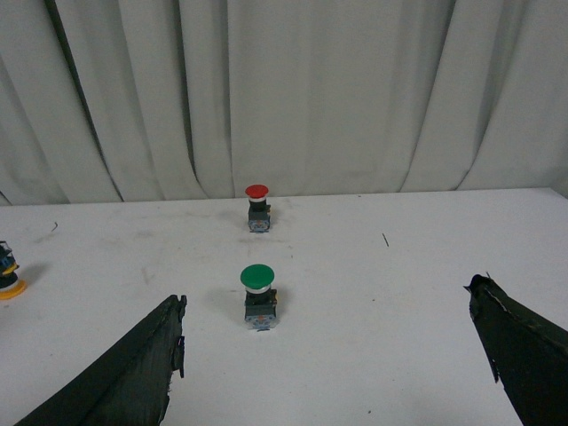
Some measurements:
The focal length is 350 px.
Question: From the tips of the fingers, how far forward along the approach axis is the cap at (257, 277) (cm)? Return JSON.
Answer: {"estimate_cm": 23.8}

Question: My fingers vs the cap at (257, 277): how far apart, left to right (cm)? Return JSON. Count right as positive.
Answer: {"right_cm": -3.9}

